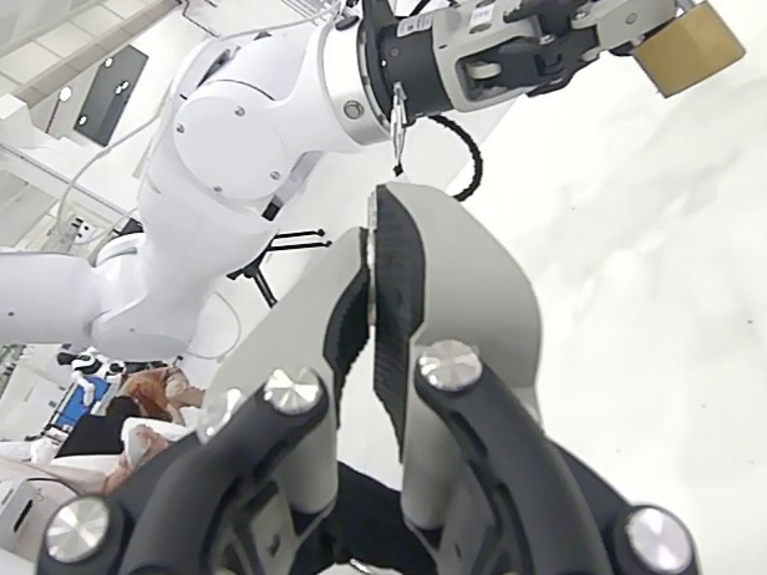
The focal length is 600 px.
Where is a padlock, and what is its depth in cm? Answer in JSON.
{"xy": [690, 50], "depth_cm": 28.3}
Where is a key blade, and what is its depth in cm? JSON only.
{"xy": [396, 132], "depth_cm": 33.6}
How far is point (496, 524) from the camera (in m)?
0.072
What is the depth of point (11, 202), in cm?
498.0
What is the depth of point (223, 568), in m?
0.066
